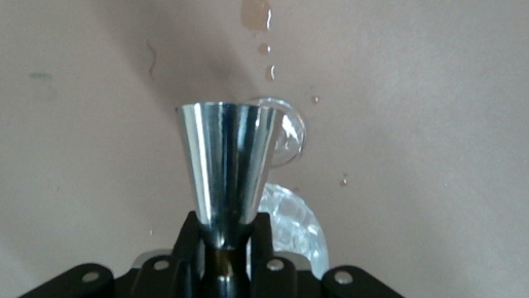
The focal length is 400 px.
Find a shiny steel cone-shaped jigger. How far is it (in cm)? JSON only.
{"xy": [230, 138], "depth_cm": 12.9}
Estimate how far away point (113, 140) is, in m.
0.363
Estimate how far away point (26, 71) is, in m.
0.339
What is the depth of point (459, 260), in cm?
39.8
